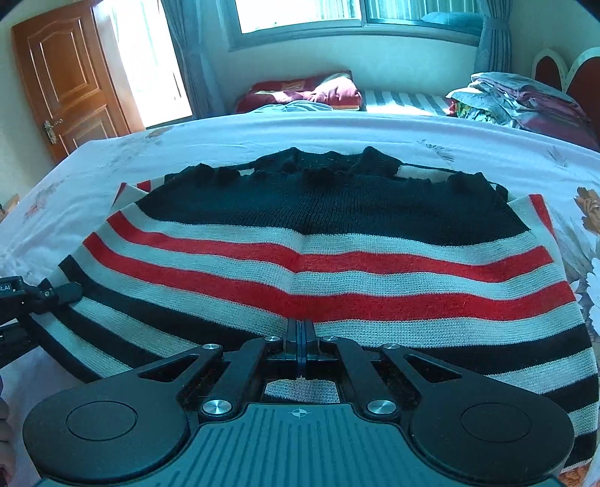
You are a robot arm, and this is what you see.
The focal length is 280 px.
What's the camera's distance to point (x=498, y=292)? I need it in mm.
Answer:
157 millimeters
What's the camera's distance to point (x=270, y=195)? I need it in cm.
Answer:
25.8 centimeters
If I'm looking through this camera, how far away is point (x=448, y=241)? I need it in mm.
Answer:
194 millimeters
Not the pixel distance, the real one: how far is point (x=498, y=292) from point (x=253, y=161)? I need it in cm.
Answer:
28.6 centimeters
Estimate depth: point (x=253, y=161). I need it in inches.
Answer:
12.5 inches
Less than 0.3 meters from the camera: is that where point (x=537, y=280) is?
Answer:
yep
